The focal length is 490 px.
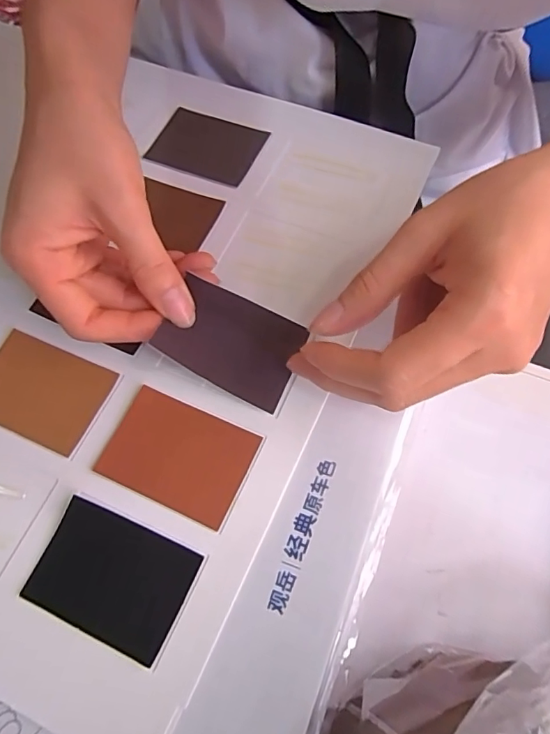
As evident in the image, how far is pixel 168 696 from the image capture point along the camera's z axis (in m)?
0.198

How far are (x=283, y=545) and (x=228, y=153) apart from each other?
0.766 ft

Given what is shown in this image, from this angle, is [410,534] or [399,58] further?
[399,58]

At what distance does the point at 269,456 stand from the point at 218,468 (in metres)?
0.025

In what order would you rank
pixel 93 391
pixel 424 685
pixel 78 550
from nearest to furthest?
pixel 424 685
pixel 78 550
pixel 93 391

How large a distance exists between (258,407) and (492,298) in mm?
120

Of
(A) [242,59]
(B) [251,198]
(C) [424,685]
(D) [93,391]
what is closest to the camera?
(C) [424,685]

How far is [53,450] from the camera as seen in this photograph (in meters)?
0.243

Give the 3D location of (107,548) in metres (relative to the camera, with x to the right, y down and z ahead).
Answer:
(-0.076, 0.082, 0.223)

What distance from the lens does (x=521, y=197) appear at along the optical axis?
0.178m

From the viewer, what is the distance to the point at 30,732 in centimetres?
20.1

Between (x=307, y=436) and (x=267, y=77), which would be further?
(x=267, y=77)

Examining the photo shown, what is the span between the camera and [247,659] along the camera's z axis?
20.3 cm

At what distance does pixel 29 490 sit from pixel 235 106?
0.869 ft

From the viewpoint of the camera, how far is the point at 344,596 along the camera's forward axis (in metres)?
0.208

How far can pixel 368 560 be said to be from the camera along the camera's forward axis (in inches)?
8.46

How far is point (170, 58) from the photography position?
377 millimetres

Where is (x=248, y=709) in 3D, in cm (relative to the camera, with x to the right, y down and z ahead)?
(-1.1, 14.0, 19.7)

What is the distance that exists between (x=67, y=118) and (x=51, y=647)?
223mm

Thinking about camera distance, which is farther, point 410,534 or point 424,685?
point 410,534

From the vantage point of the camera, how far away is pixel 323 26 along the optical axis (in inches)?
11.62

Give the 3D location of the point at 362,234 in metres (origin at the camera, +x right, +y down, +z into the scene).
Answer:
(0.051, -0.077, 0.283)

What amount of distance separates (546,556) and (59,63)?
12.60 inches
